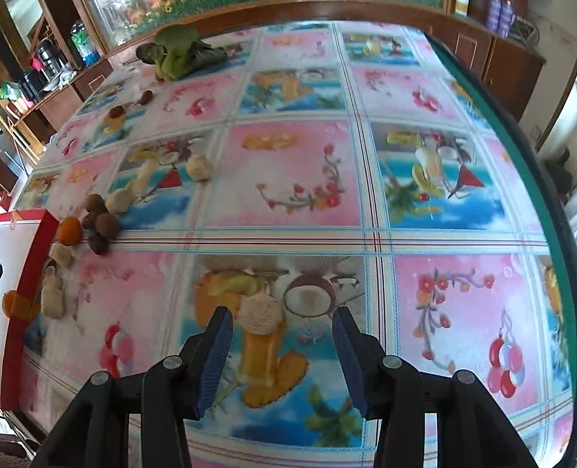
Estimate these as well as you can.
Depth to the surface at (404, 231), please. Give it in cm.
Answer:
17.8cm.
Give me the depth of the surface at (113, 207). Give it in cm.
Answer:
20.5cm.
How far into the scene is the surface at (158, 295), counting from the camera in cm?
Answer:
17.4cm.
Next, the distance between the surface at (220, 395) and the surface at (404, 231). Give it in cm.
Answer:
16.8cm.
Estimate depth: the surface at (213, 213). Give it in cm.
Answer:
20.5cm.
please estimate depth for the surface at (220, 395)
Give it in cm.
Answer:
13.4cm.
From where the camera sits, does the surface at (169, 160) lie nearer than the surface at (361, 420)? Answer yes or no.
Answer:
No.
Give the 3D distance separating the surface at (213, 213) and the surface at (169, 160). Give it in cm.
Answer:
9.9cm.
